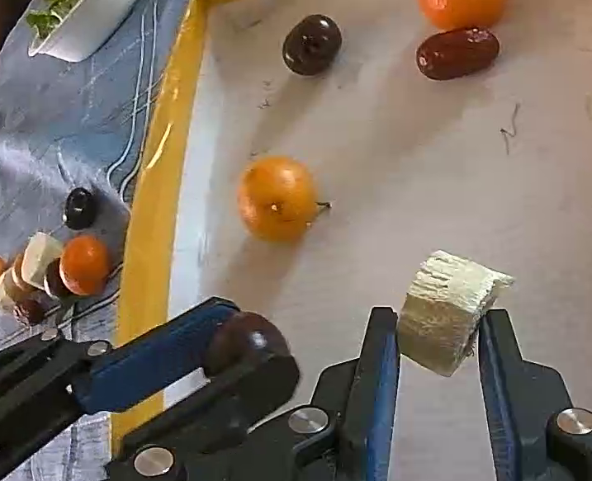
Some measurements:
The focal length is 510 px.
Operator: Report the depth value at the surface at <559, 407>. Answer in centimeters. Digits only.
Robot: 7.9
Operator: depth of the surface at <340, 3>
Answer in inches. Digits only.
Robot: 9.7
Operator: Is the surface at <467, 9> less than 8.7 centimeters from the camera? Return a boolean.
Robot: false
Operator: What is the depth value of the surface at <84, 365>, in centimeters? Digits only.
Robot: 15.2
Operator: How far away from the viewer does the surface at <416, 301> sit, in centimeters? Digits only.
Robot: 11.0
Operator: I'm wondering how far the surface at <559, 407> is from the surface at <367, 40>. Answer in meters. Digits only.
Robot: 0.194
